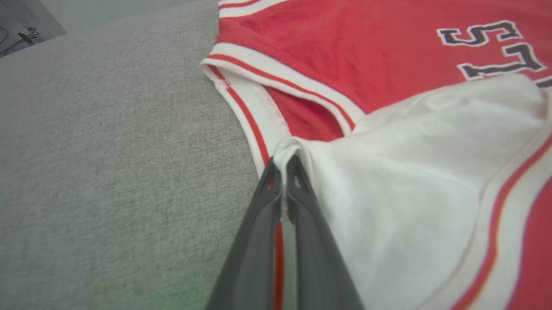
Depth estimate for pixel column 54, row 273, please.
=> ~8.3 cm
Checking: how far is the striped neckline seen at column 276, row 75 from pixel column 89, row 287?
=> ~13.1 cm
What's the camera depth reading for pixel column 89, row 287?
=> ~8.0 cm
how far is pixel column 338, row 101 from pixel column 54, row 273 in real life
=> ~15.4 cm
The striped neckline seen at column 276, row 75 — depth?
=> ~12.2 cm
